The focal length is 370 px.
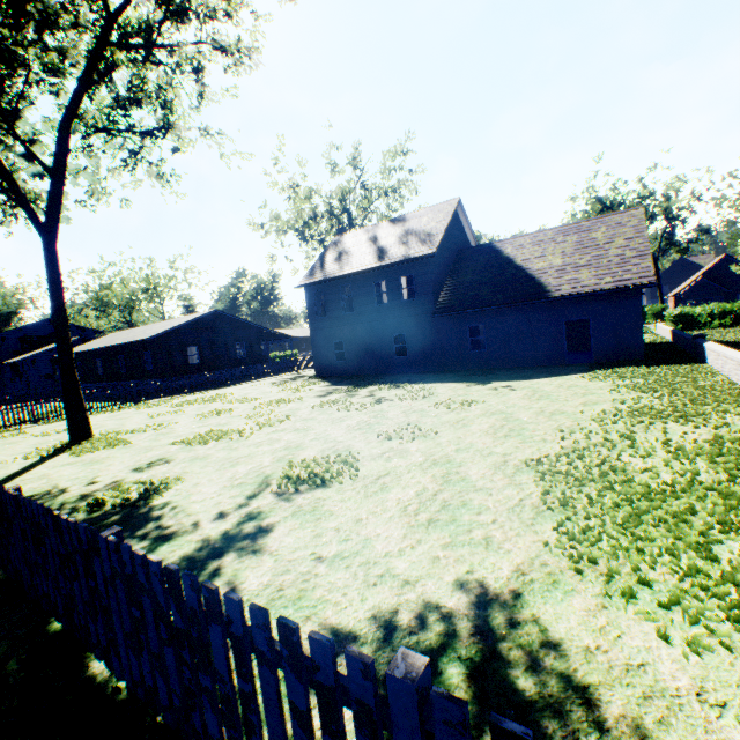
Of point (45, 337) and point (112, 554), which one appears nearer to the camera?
point (112, 554)

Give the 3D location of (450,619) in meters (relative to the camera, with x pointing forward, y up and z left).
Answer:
(3.21, -2.16, -0.70)

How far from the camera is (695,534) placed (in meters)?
3.91

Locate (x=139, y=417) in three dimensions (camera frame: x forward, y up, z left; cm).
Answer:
(1752, -227, 1092)

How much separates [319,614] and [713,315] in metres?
38.4

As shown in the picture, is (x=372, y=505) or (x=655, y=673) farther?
(x=372, y=505)

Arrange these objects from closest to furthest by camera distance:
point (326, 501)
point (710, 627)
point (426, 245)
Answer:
point (710, 627) → point (326, 501) → point (426, 245)

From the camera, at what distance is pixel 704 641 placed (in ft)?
8.93

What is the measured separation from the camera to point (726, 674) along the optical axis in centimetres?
246

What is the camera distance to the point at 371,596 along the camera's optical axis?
11.8ft

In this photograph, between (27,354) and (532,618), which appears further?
(27,354)

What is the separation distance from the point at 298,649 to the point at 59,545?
118 inches

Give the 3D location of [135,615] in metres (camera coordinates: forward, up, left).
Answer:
(2.55, -1.69, 1.61)

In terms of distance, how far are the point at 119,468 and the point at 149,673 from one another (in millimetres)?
8110

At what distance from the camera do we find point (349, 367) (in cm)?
2633

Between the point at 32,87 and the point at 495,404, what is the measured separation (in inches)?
785

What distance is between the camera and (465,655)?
2.84 meters

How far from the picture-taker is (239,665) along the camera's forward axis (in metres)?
1.88

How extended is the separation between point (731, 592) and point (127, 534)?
23.4ft

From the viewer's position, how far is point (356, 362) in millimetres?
25938

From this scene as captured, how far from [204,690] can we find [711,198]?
15828mm

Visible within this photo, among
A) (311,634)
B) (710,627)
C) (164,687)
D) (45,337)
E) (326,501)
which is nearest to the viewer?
(311,634)

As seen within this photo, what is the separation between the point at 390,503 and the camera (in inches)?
218
